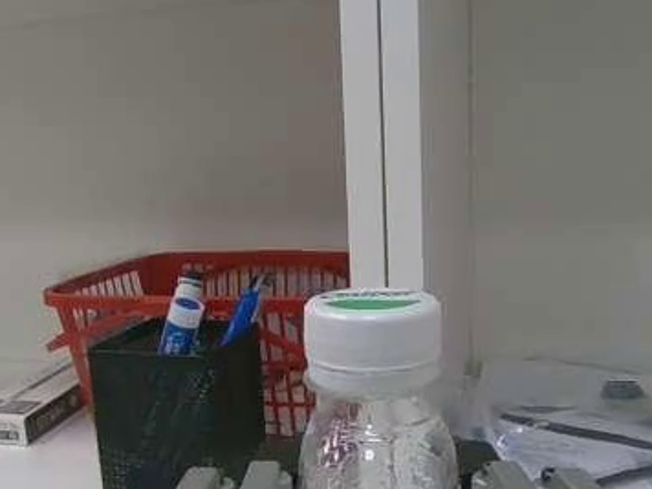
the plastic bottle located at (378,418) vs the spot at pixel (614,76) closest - The plastic bottle located at (378,418).
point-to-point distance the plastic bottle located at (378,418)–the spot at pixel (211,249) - 501 millimeters.
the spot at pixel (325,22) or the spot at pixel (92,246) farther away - The spot at pixel (92,246).
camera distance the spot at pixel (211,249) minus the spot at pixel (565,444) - 296 millimeters.
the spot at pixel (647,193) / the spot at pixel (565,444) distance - 263 millimeters.
